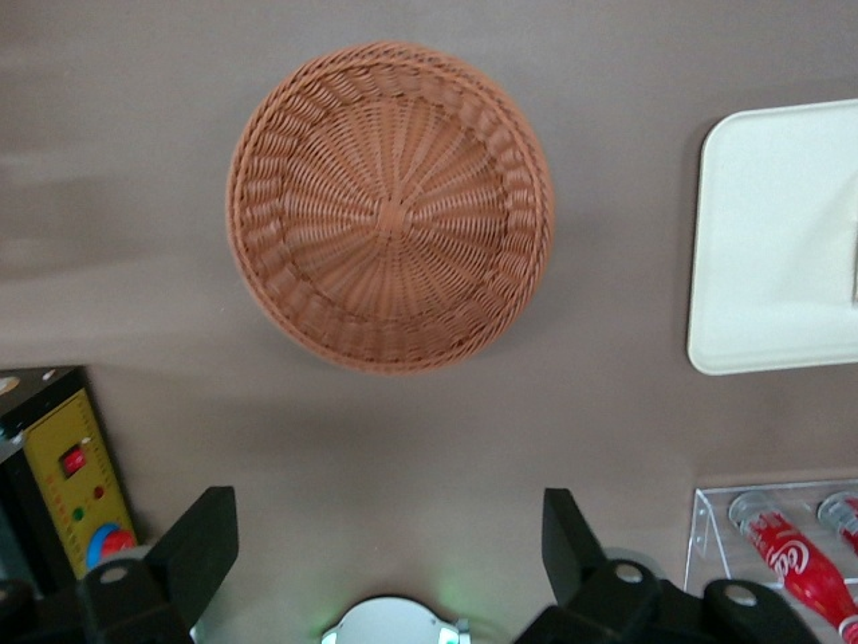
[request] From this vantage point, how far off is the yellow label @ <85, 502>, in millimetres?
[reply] It's about 560 mm away.
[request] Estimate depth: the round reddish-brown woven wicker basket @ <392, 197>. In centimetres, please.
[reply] 49.7 cm from the camera.
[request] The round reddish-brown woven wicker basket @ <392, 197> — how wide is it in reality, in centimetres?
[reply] The round reddish-brown woven wicker basket @ <392, 197>: about 28.5 cm.
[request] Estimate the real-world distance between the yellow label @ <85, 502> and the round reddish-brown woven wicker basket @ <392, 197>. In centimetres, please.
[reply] Close to 46.5 cm.
